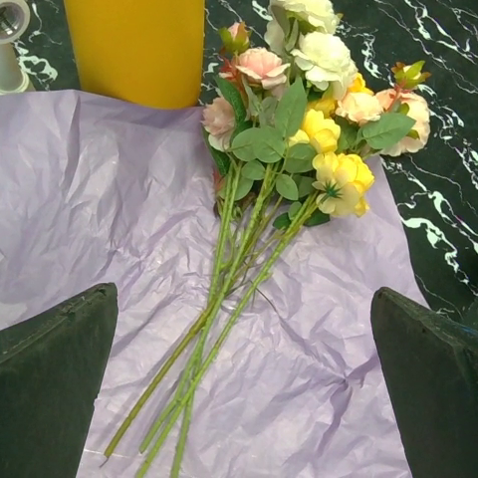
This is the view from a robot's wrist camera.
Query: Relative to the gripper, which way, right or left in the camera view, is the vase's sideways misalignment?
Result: left
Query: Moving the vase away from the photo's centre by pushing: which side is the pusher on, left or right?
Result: right
